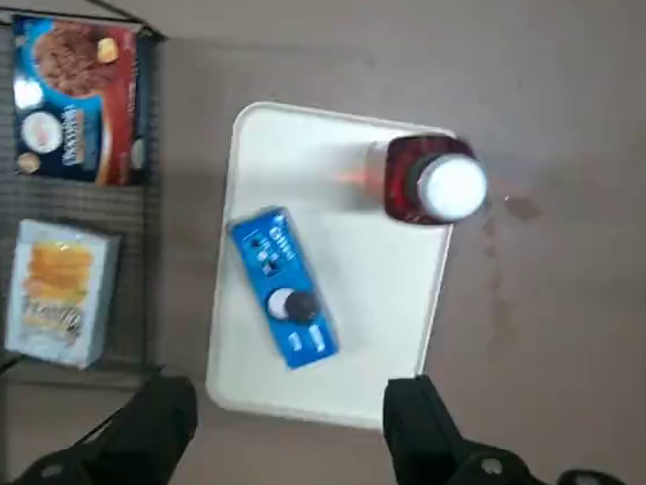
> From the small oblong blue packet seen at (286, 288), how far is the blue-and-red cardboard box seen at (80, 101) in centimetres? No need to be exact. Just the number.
28
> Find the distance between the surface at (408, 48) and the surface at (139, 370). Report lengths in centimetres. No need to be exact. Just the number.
51
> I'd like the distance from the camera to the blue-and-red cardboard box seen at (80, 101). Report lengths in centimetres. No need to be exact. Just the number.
45
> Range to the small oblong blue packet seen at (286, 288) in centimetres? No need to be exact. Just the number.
49
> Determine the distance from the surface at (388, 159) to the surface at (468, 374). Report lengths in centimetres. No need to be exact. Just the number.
35
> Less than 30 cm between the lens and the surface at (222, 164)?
no
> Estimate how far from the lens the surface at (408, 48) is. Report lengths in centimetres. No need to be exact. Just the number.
49
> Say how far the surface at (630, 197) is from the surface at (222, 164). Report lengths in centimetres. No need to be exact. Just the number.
48
